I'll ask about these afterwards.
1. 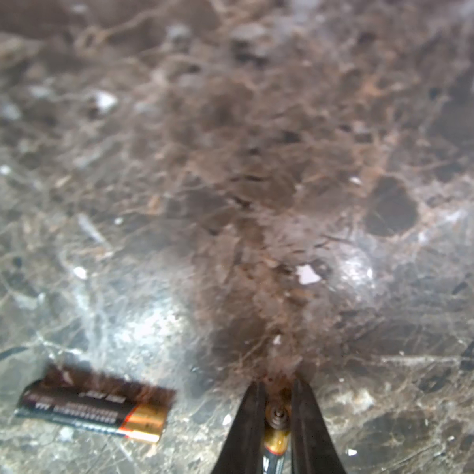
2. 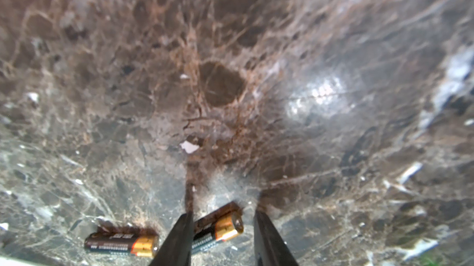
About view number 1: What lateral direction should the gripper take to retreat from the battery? Right.
